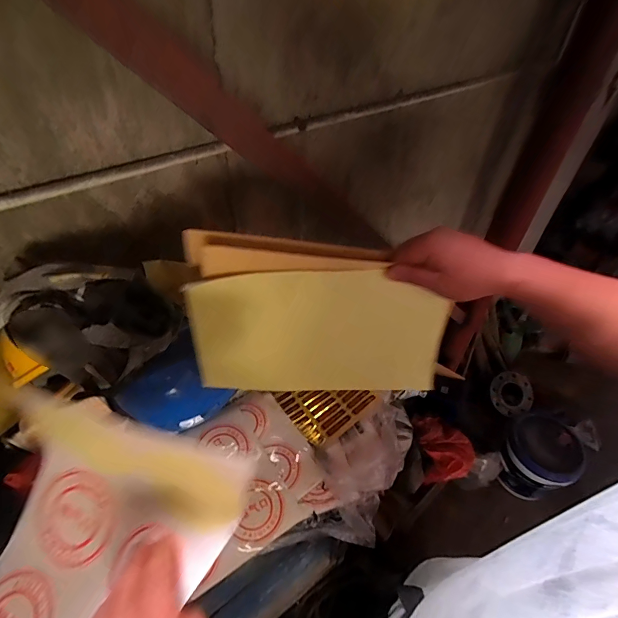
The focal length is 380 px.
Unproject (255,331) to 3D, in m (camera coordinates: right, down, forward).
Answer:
(-0.080, 0.034, 0.566)

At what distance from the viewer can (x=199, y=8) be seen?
61.1 centimetres

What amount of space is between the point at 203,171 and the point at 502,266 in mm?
585

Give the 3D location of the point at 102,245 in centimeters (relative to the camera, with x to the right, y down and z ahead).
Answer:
(-39.8, -12.2, 73.3)

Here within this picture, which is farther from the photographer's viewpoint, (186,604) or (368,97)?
(368,97)

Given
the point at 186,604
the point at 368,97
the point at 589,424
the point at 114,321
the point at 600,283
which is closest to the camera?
the point at 186,604

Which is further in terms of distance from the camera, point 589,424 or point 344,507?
point 589,424

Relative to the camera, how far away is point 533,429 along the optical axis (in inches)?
60.73

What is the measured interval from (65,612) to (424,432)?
1279 mm

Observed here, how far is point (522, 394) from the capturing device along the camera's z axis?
6.385 ft

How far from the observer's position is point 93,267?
0.591m

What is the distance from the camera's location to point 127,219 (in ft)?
2.397

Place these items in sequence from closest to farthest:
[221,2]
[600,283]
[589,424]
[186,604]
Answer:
[186,604], [600,283], [221,2], [589,424]

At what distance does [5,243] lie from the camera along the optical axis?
24.90 inches

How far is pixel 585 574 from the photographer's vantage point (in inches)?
9.26

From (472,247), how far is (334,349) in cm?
24.7

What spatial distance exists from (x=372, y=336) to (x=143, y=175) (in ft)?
1.633

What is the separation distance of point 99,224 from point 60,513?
0.511 m

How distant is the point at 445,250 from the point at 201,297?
328mm

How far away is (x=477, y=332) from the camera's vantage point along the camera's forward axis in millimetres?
1826

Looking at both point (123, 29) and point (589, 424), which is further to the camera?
point (589, 424)

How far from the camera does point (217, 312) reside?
548mm

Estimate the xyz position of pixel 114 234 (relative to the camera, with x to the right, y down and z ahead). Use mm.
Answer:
(-377, -144, 735)
